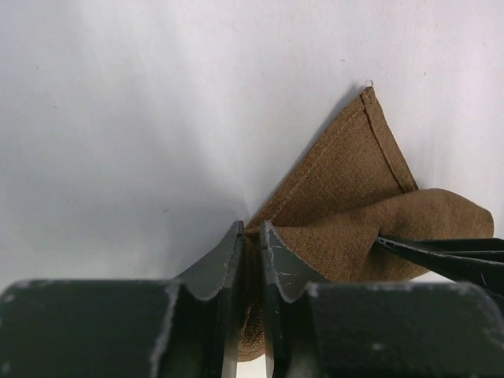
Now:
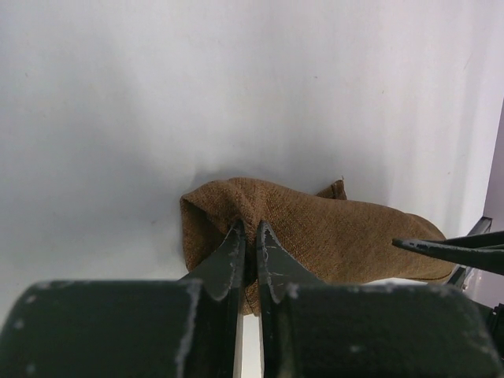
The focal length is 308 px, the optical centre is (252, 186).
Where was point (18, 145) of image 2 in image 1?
[33, 133]
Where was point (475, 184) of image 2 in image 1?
out of view
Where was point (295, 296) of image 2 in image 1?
on the gripper
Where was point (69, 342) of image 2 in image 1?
on the gripper
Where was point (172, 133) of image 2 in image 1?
[183, 121]
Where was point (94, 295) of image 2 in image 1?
on the gripper
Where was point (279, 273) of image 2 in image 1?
on the gripper
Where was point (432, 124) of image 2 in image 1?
[489, 107]
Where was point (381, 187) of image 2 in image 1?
[421, 178]
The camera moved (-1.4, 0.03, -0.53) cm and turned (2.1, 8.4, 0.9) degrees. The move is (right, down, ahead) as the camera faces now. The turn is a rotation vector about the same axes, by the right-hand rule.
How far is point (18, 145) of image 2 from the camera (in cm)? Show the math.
In image 1: (33, 133)
Lens distortion: small
Without the rotation = (33, 133) rotated by (-2.1, -8.4, -0.9) degrees = (-43, 143)
Shift in x = -43 − 18 = -61 px
Pixels from centre = -43 − 252 = -295 px
Depth = (focal length × move right − pixels from centre × move ahead) ÷ shift = (308 × (-1.4) − (-295) × (-0.53)) ÷ (-61) = (-431.2 − 156.35) ÷ (-61) = -587.55 ÷ (-61) = 9.6 cm
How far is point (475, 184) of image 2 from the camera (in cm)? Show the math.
In image 1: out of view, so can't triangulate
Estimated depth ≈ 53.3 cm
